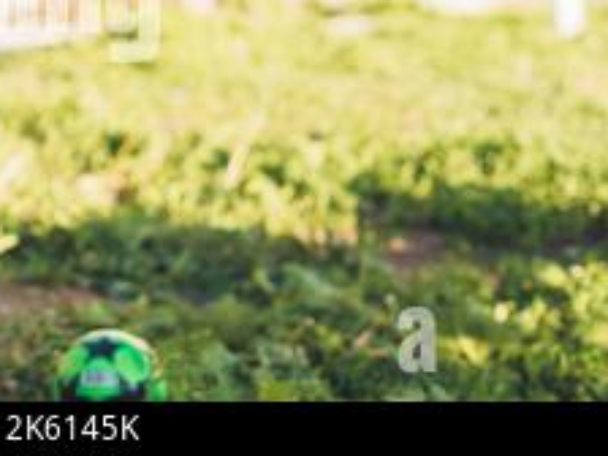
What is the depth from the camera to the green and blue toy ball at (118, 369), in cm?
440.6
